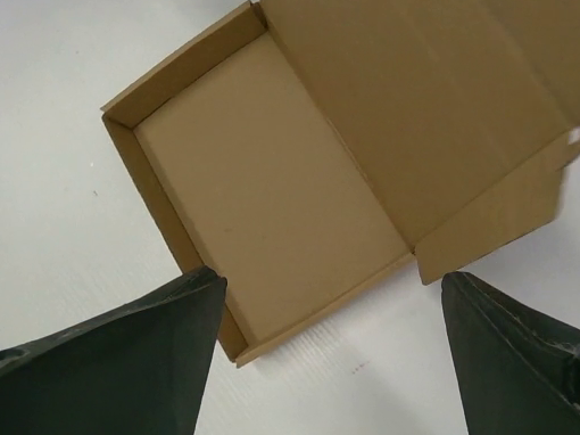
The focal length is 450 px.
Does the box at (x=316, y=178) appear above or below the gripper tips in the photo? Above
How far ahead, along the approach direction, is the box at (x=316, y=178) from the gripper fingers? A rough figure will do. Approx. 14 cm
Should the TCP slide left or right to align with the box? Left
